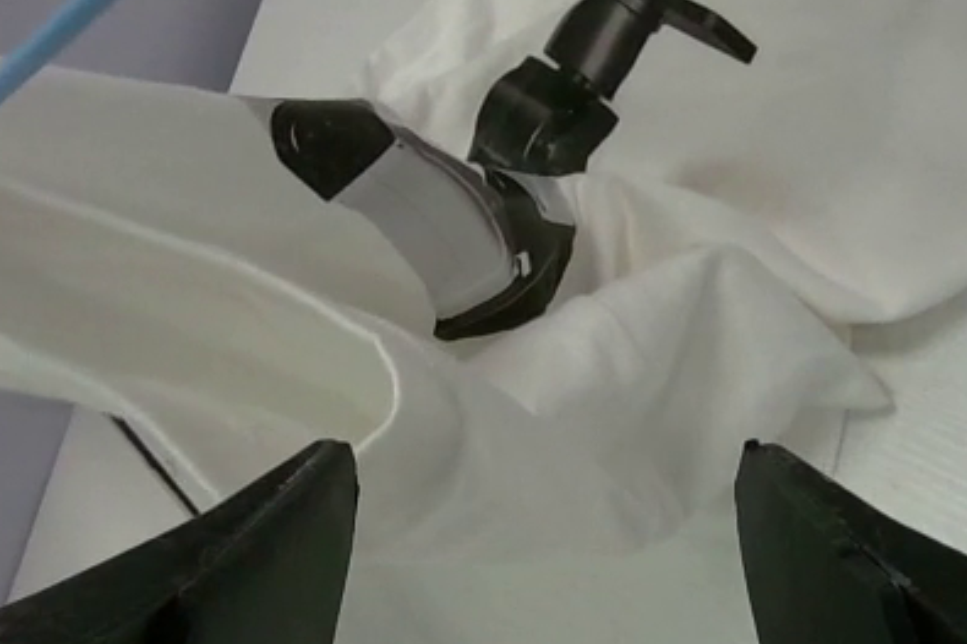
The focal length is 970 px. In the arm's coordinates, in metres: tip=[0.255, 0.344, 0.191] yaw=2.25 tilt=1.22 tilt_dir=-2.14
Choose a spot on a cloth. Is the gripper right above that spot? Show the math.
Cloth: at (113, 253)
Spot straight below the gripper: (959, 516)
Offset right in the image ~ -0.075 m
Offset up in the image ~ 0.041 m
Image right, in the arm's axes = (cos(yaw), sin(yaw)) = (cos(2.25), sin(2.25)) = (-0.628, 0.778)
Image up, in the arm's axes = (-sin(yaw), cos(yaw)) = (-0.778, -0.628)
Move = offset right * image right + offset up * image up = -0.075 * (-0.628, 0.778) + 0.041 * (-0.778, -0.628) = (0.015, -0.084) m
Target = tip + move = (0.255, 0.344) + (0.015, -0.084) = (0.270, 0.260) m
Distance to move = sqrt(0.015**2 + (-0.084)**2) = 0.085 m
Lined up (within 0.02 m)? 0.085 >= 0.02, so no
